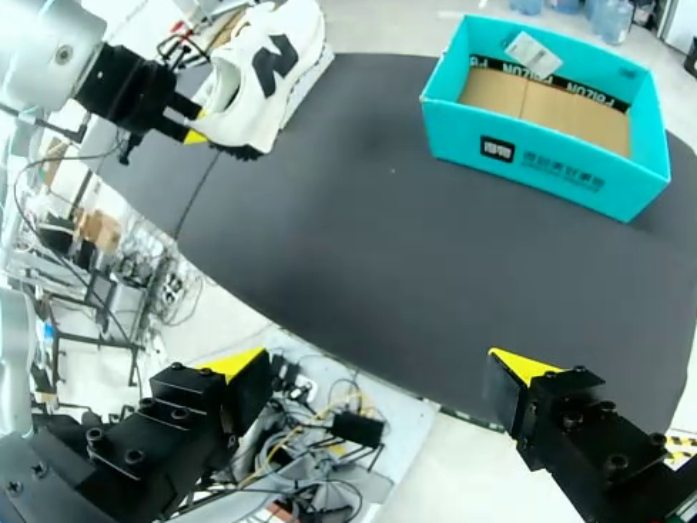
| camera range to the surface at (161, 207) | 82 centimetres |
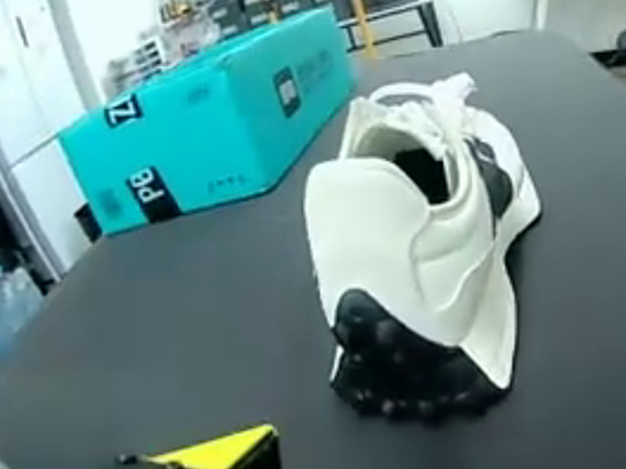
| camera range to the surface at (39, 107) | 310 centimetres |
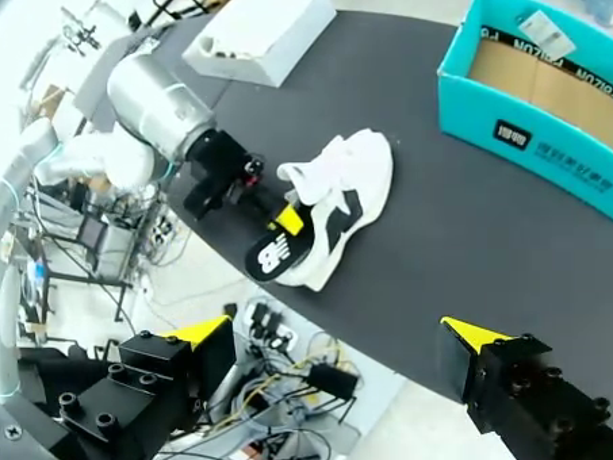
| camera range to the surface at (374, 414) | 97 centimetres |
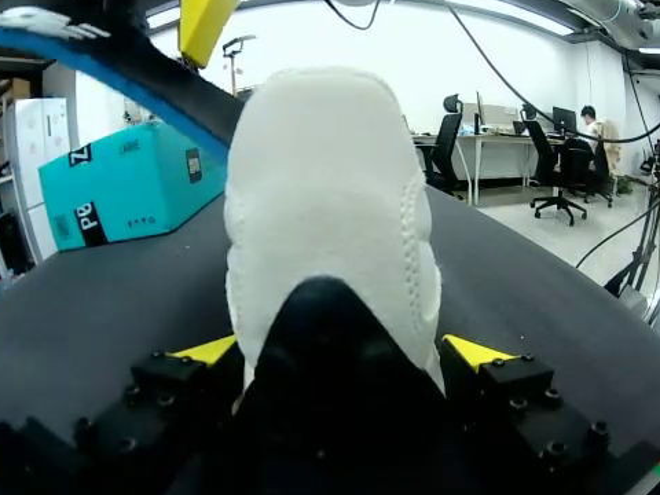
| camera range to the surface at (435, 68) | 268 centimetres |
